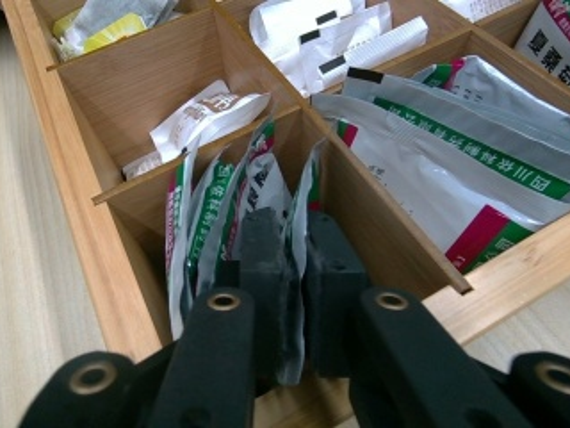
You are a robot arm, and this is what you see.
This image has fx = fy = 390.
Checking: how far is the divider located at [371, 222] from my camera right now? Write "can't see it" for anything that's not in the picture.
11.5 cm
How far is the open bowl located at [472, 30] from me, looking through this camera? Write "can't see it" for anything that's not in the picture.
can't see it
